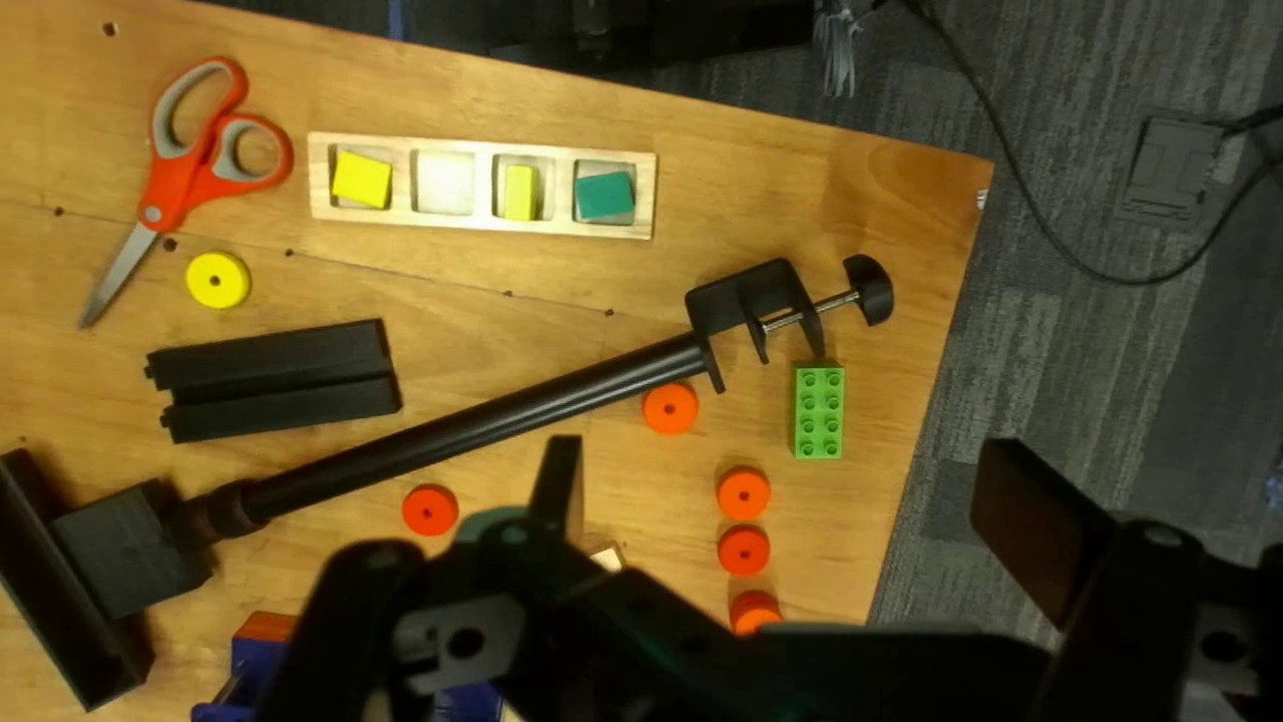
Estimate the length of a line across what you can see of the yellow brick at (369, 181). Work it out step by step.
Actual span ≈ 3.4 cm
Endpoints: (335, 172), (389, 187)
Apparent span = √((389 − 335)² + (187 − 172)²) = 56 px
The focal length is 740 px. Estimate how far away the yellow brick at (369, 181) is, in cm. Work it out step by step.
Depth = focal length × actual span / apparent span = 740 × 3.4 / 56 = 44.9 cm
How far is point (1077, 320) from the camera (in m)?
1.401
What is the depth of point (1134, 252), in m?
1.372
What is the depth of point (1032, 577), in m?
0.136
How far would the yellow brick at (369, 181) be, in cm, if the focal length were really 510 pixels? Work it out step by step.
Depth = focal length × actual span / apparent span = 510 × 3.4 / 56 = 31.0 cm
